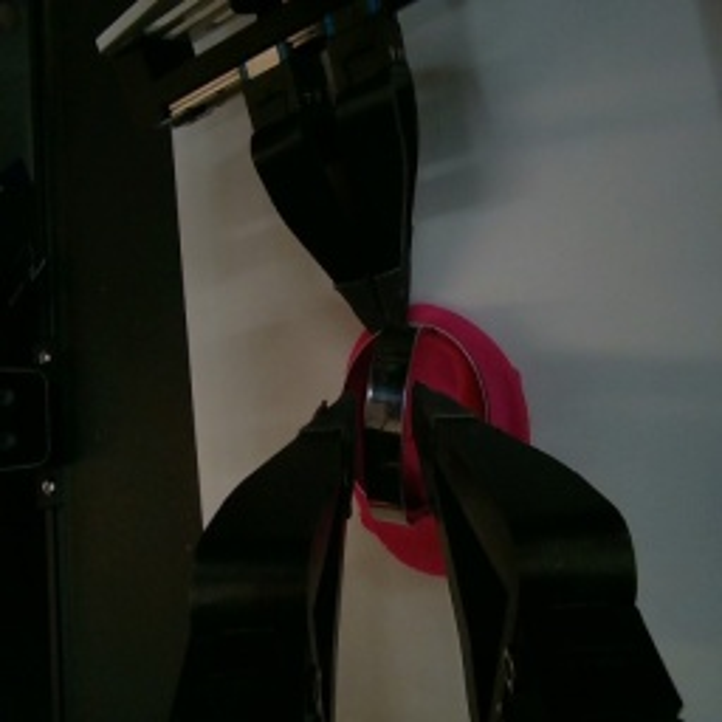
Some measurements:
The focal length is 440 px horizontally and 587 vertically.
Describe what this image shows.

Black gripper fingers from below and another black gripper from above meet at a shiny metal ring over a flat pinkish-red dough-like piece on a white surface, with a dark area on the left.

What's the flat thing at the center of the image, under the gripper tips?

It's a flattened piece of pinkish-red material that looks like play dough.

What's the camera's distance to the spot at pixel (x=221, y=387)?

From where the picture was taken, the spot at pixel (x=221, y=387) is about 23.7 cm away.

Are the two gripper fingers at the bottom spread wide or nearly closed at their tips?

Nearly closed

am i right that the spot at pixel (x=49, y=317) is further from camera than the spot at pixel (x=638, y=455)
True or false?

true

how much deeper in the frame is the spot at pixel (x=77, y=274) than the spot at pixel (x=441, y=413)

Relative to the spot at pixel (x=441, y=413), the spot at pixel (x=77, y=274) is further back by 15.2 cm.

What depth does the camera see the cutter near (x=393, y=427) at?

The cutter near (x=393, y=427) sits 13.3 cm from the camera.

